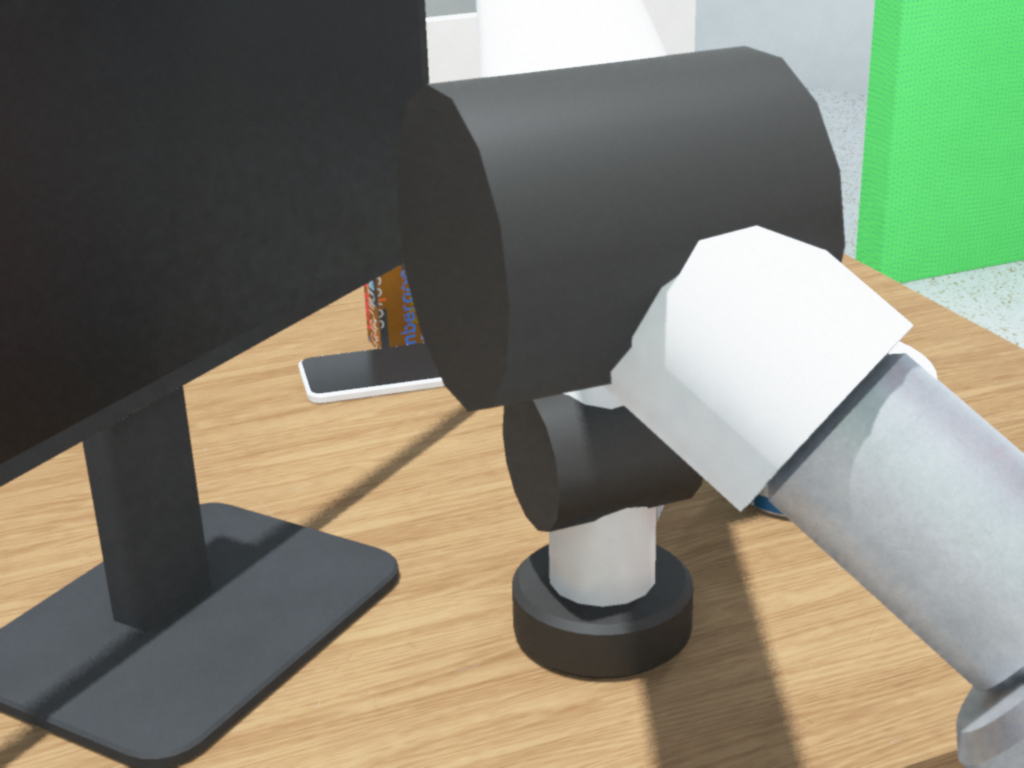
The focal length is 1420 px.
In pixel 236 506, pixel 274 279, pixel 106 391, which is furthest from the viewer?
pixel 236 506

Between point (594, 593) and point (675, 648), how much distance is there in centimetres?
5.5

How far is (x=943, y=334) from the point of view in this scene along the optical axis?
3.864 feet

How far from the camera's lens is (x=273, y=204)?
2.668ft

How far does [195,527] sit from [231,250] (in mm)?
163

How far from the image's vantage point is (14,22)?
2.074 ft

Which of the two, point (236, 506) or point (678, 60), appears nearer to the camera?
point (678, 60)

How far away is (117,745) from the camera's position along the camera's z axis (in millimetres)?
713

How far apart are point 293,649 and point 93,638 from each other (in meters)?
0.116

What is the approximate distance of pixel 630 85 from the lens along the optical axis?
322 mm

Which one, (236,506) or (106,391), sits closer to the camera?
(106,391)

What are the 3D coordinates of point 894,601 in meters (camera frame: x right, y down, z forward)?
(0.086, 0.049, 0.318)

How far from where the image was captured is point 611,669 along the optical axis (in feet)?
2.491

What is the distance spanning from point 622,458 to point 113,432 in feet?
0.880

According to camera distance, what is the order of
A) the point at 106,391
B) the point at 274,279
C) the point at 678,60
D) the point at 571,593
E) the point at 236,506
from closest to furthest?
the point at 678,60
the point at 106,391
the point at 571,593
the point at 274,279
the point at 236,506

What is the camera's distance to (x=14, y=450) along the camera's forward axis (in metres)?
0.679

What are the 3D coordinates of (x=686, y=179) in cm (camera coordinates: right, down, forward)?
(3.8, -4.5, 31.2)

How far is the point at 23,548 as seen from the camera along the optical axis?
2.982ft

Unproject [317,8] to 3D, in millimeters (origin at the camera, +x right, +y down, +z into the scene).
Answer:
(-112, -215, 815)

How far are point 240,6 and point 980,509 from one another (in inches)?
22.21

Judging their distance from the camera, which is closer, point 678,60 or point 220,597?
point 678,60

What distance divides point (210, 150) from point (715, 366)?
1.662 ft

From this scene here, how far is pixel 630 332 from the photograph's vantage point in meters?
0.318
